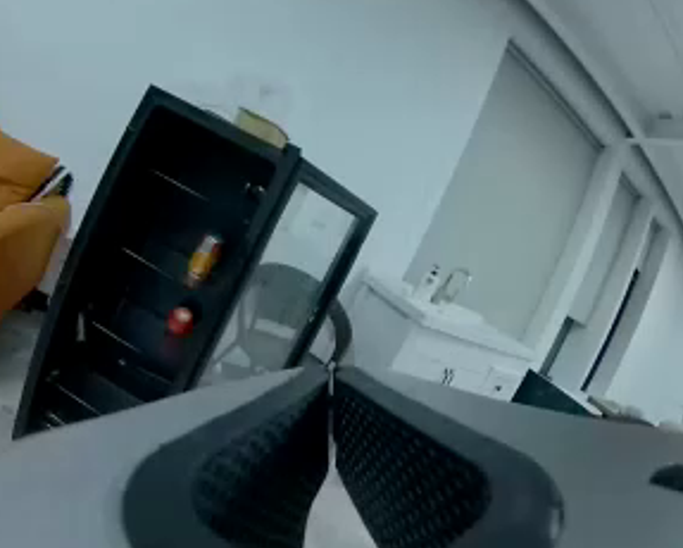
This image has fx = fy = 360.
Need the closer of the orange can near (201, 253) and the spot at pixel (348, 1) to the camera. orange can near (201, 253)
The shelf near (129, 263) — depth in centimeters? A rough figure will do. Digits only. 93
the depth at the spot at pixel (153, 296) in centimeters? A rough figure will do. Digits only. 100
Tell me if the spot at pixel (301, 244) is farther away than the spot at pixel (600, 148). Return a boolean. False
